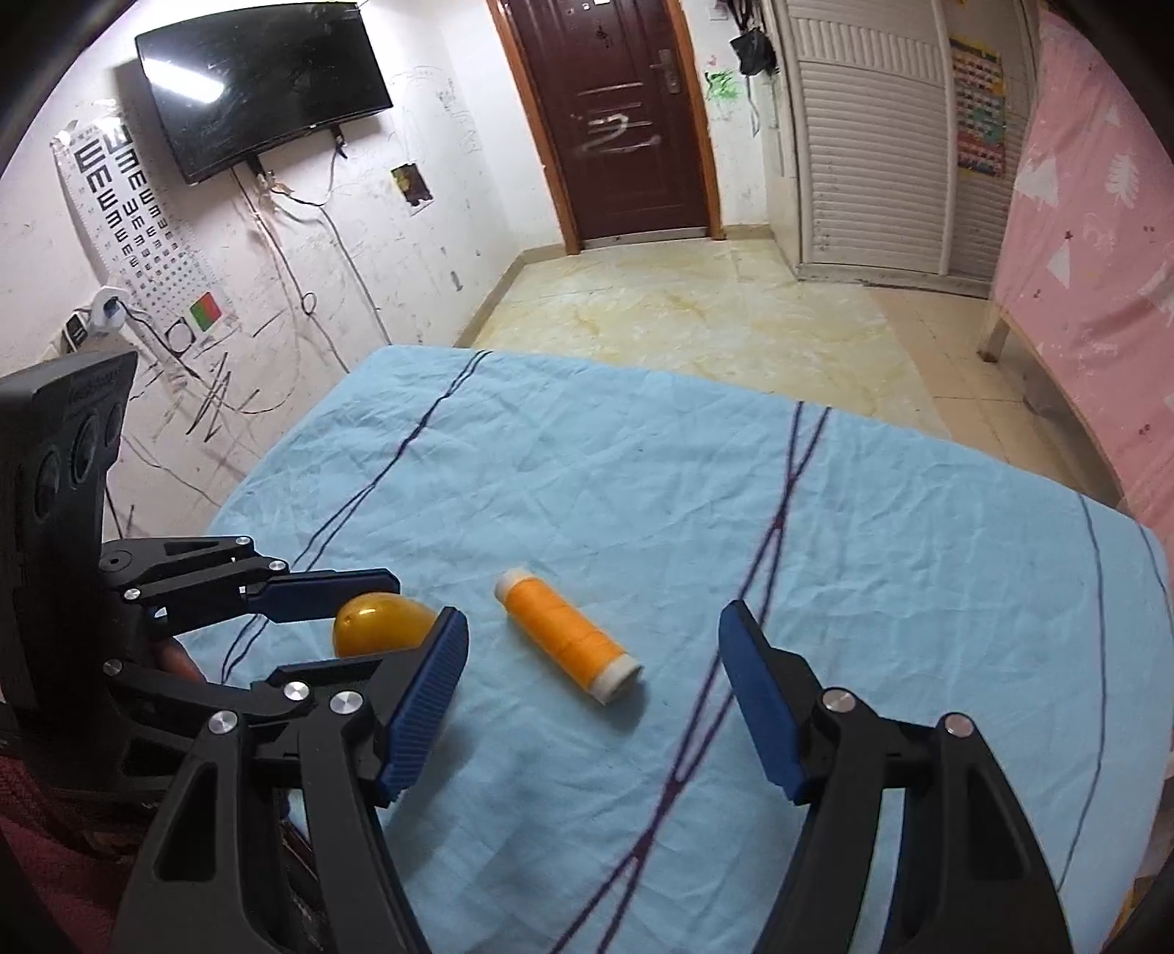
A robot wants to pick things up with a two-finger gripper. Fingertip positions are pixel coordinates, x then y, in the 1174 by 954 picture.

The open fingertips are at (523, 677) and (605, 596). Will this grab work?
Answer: Yes

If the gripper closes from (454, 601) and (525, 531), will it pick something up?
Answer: No

